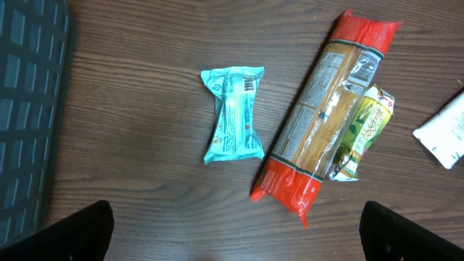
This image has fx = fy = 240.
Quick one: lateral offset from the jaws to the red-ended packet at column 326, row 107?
Just about 12.2 centimeters to the right.
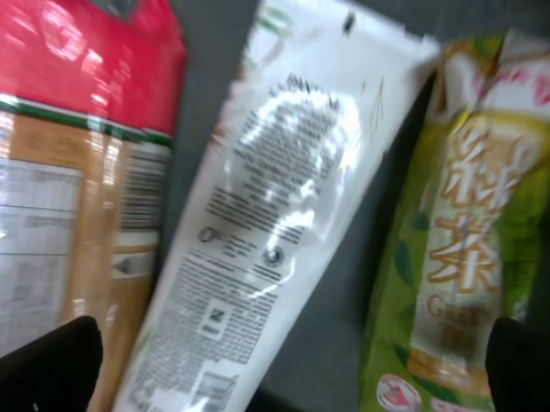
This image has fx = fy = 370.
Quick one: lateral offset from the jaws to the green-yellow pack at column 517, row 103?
Just about 6.7 centimeters to the right.
